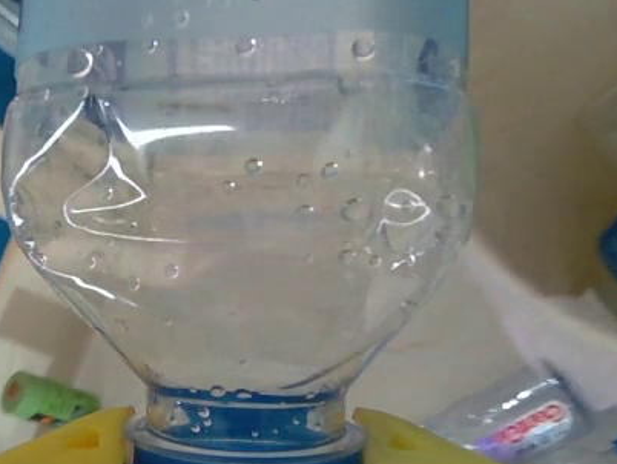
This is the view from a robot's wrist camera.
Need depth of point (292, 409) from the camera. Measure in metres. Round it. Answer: 0.07 meters from the camera.
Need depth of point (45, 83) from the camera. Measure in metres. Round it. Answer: 0.07 meters from the camera.
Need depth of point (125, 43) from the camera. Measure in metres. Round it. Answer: 0.07 meters from the camera.
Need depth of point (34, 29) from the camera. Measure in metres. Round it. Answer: 0.07 meters from the camera.
